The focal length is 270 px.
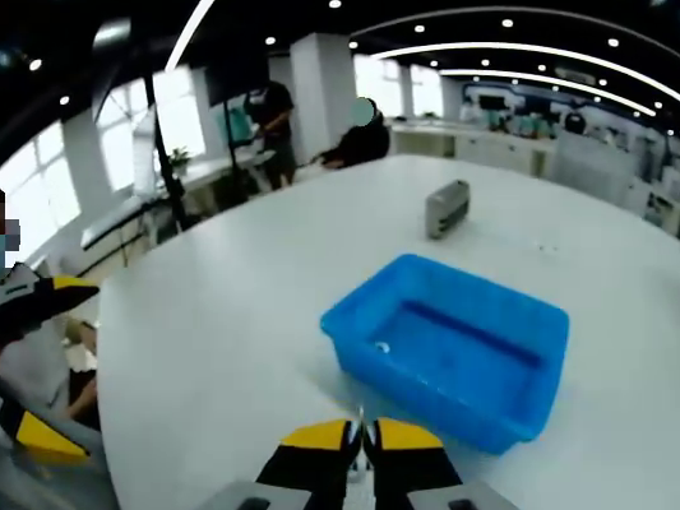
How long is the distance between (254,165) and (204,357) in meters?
1.870

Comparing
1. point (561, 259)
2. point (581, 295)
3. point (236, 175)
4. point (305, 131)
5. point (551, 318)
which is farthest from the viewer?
point (305, 131)

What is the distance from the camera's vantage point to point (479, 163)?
7.071ft

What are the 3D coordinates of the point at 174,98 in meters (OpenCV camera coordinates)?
(-2.197, -2.120, 2.604)

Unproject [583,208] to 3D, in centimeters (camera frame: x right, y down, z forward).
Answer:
(63.7, -15.0, 48.8)

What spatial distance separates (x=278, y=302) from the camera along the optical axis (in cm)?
30.9

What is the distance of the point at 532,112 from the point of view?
3.406 m

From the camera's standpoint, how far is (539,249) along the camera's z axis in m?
0.340

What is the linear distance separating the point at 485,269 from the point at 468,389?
18.6cm

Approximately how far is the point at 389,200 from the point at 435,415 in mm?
483

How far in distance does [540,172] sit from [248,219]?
2821mm

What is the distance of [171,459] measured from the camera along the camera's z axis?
0.140m

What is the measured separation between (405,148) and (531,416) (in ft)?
10.697

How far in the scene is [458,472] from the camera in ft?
0.392

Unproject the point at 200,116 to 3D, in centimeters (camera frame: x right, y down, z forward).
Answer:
(-189.8, -192.4, 295.9)

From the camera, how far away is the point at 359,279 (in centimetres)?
32.7

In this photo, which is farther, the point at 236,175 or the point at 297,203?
the point at 236,175

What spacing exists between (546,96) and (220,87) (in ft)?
16.553

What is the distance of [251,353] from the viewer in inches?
9.56

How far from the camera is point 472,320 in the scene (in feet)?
0.743

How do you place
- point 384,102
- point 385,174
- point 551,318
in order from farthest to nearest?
point 384,102, point 385,174, point 551,318

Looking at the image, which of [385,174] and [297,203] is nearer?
[297,203]
